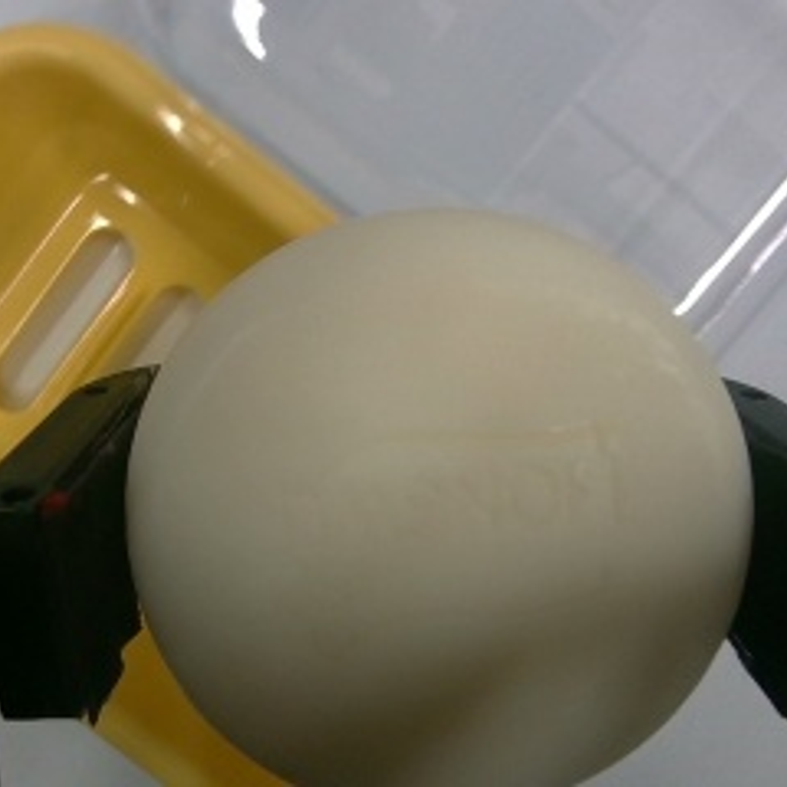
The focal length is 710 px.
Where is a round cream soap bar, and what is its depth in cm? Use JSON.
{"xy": [441, 500], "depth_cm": 6.7}
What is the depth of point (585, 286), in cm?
7.4
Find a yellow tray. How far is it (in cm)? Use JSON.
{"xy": [60, 188], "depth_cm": 13.3}
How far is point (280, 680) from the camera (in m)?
0.071
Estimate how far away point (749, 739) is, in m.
0.155
